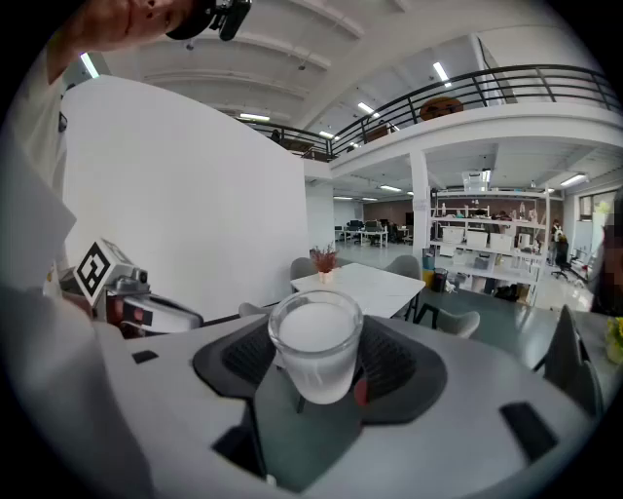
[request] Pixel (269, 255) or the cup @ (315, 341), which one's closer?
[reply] the cup @ (315, 341)
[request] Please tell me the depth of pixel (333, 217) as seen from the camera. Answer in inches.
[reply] 219.2 inches
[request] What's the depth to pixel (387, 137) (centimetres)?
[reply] 226.7 centimetres
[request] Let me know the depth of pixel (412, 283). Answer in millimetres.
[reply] 890 millimetres
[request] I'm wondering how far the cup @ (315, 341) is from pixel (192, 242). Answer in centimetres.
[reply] 141.8 centimetres
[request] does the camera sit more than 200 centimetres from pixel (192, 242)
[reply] no
